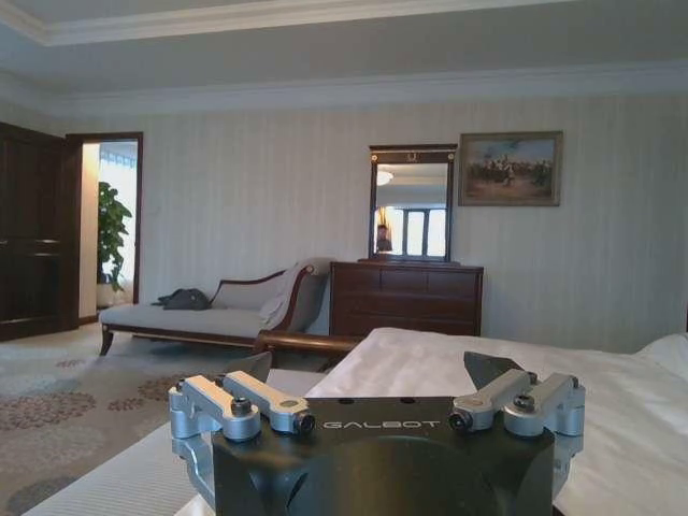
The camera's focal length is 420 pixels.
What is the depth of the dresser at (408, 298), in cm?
307.2
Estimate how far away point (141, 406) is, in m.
2.380
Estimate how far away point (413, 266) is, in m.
3.106
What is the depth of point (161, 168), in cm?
401.7
